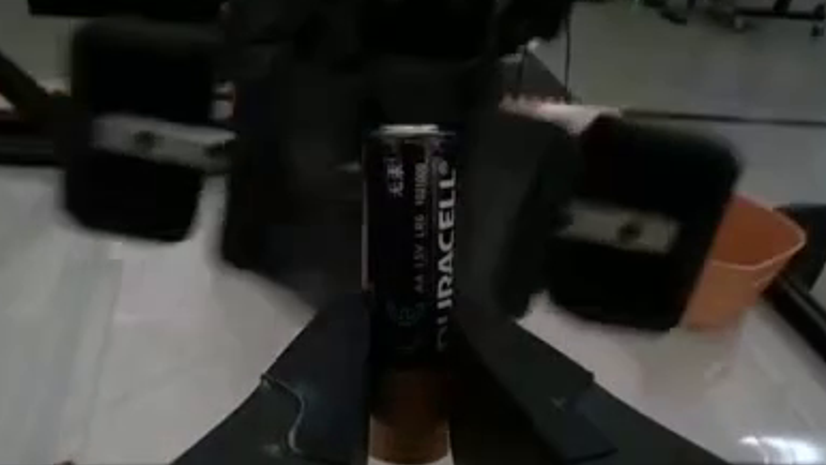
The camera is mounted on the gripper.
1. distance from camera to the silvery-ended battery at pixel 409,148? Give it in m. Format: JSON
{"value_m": 0.096}
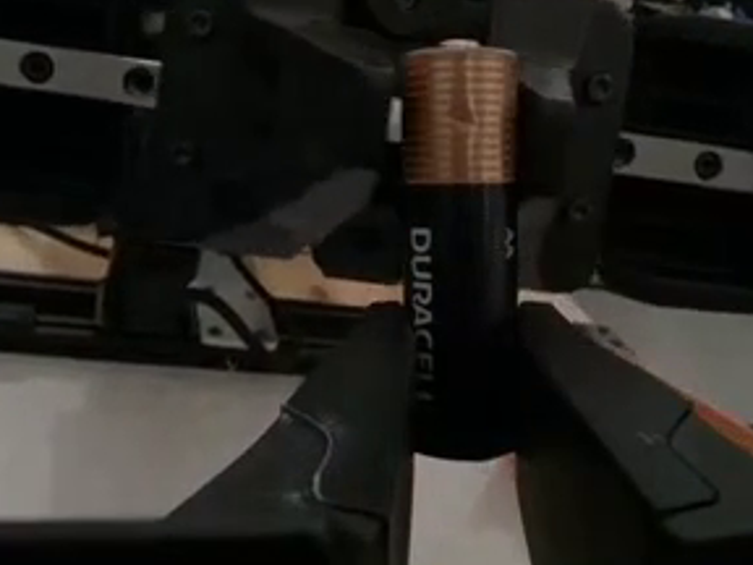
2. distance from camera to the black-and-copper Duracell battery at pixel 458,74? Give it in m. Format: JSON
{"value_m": 0.096}
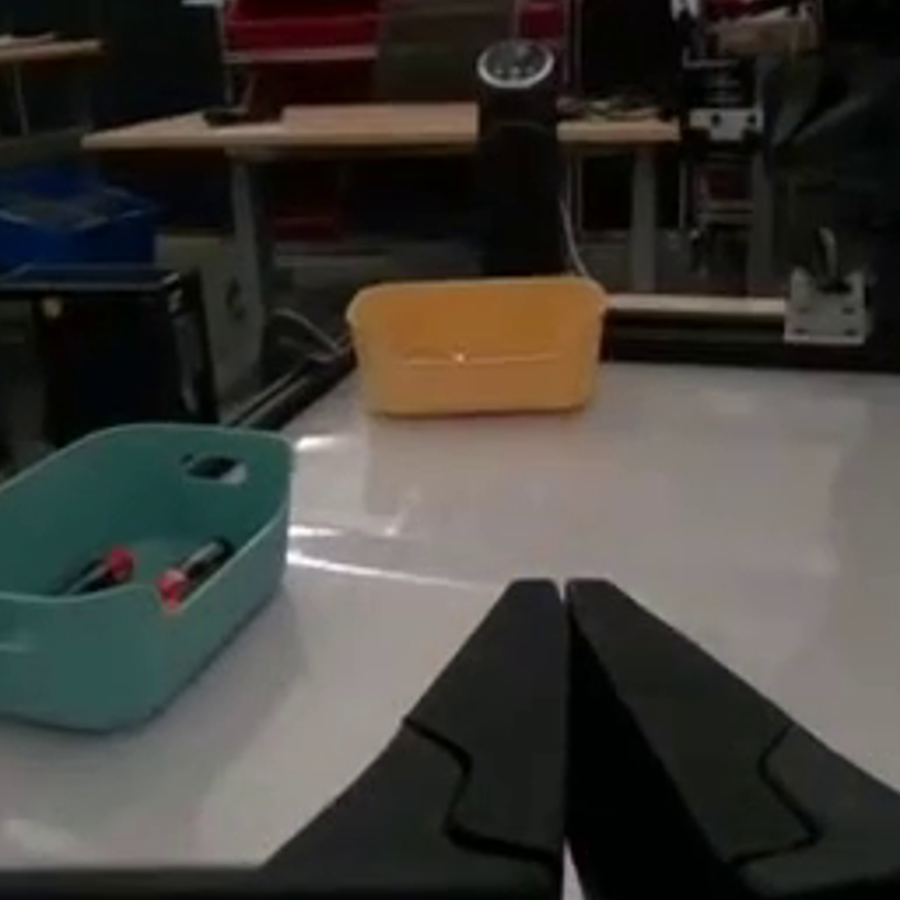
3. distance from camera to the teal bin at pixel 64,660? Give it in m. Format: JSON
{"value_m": 0.378}
